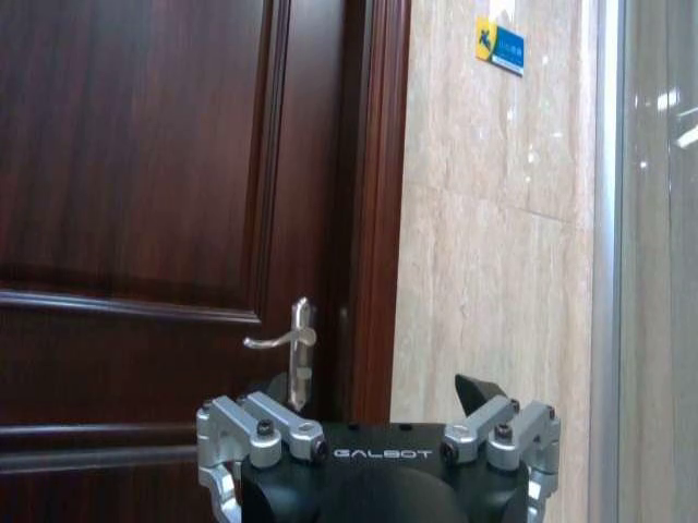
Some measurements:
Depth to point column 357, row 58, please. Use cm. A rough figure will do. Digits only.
62
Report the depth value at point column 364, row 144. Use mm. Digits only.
576
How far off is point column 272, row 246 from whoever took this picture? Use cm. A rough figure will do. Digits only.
61
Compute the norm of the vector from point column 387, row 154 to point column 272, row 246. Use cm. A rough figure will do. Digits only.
23
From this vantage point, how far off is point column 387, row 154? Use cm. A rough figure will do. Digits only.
57
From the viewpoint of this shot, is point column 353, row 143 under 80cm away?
yes
